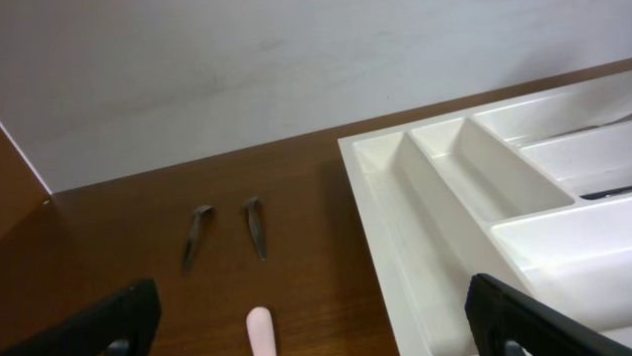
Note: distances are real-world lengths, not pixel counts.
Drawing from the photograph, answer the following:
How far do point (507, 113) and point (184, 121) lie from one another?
0.525 metres

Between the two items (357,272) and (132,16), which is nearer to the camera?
(357,272)

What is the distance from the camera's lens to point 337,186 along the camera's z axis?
44.6 cm

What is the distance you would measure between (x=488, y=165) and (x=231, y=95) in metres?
0.427

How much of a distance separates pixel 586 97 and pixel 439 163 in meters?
0.207

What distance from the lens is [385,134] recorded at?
0.435 m

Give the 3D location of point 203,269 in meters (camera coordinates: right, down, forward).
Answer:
(-0.126, 0.102, 0.365)

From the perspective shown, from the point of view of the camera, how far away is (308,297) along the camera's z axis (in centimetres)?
30.0

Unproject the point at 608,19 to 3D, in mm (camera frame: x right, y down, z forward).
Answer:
(503, -272, 557)

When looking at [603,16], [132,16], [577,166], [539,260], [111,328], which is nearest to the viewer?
[111,328]

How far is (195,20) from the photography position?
522 mm

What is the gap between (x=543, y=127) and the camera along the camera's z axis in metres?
0.437

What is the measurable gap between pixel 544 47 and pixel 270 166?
0.526m

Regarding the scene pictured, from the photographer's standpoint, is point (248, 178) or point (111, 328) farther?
point (248, 178)

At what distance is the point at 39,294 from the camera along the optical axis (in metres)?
0.394

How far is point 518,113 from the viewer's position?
428 mm

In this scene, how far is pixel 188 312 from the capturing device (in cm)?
31.6

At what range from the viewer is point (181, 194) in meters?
0.526

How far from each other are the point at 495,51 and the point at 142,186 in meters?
0.676

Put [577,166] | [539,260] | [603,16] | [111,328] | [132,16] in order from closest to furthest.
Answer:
[111,328] → [539,260] → [577,166] → [132,16] → [603,16]

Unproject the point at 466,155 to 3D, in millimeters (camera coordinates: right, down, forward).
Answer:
(198, -30, 426)

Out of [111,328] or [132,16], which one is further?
[132,16]

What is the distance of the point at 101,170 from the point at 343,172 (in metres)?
0.489
